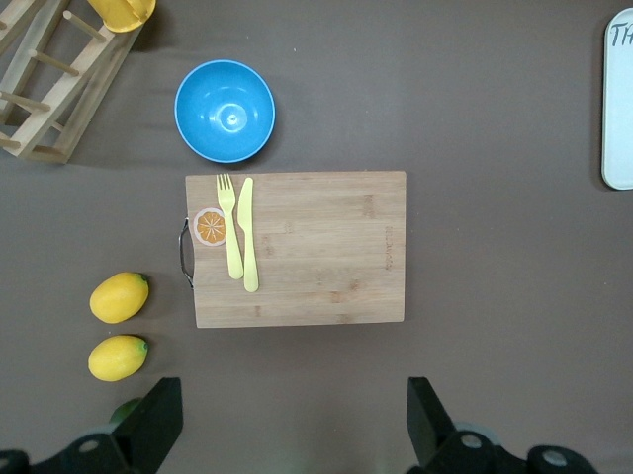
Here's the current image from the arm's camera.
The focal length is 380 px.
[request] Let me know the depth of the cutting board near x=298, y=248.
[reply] Roughly 58.4 centimetres.
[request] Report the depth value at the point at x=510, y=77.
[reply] Roughly 57.4 centimetres.
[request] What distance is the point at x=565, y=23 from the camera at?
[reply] Roughly 56.6 centimetres.
